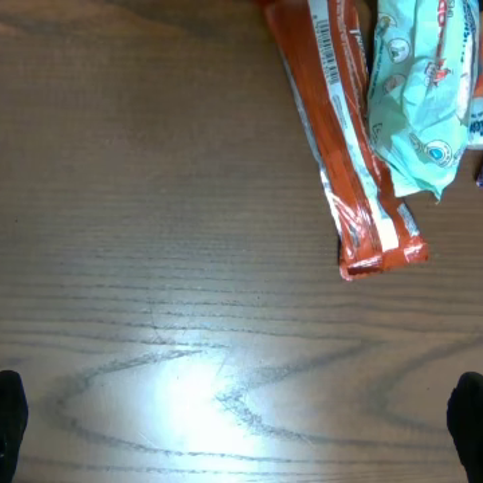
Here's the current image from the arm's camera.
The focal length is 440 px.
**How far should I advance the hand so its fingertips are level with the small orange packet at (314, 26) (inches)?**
The small orange packet at (314, 26) is 6.7 in ahead.

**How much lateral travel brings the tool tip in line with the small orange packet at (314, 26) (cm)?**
About 4.0 cm to the right, I think.

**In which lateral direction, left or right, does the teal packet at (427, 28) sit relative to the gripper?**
Looks like right.

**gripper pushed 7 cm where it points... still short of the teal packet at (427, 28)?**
yes

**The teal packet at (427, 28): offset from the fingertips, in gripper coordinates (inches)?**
In the tool frame, the offset from the fingertips to the teal packet at (427, 28) is 3.6 in to the right, 2.9 in up and 6.3 in forward.

